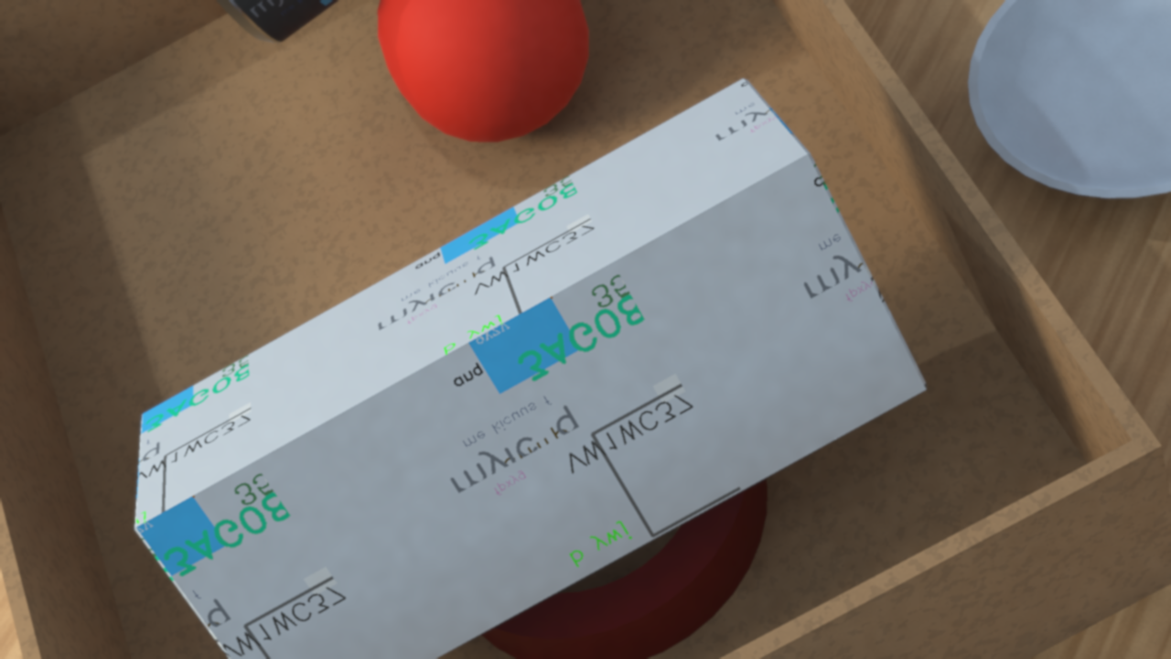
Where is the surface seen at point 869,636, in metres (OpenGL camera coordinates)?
(0.073, -0.079, -0.542)

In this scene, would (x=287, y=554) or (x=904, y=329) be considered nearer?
(x=287, y=554)

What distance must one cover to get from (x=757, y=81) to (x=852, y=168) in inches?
2.15

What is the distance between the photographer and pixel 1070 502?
1.740 ft

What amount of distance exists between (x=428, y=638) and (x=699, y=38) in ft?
0.87

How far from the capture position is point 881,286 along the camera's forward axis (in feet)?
2.18

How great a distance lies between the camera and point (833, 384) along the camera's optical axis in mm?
565

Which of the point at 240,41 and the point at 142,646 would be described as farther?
the point at 240,41

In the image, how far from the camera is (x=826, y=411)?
56.7 centimetres

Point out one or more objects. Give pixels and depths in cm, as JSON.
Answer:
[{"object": "box", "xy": [525, 400], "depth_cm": 55.1}]

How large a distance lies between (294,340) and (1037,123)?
9.87 inches

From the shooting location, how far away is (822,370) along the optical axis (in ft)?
1.84

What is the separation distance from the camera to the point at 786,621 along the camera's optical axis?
61.3 centimetres

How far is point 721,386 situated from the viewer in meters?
0.56

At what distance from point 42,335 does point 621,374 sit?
296 millimetres

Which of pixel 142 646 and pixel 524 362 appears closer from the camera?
pixel 524 362

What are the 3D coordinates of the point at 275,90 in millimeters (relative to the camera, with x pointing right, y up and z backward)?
(-117, 90, -797)

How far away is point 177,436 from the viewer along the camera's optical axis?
0.58m
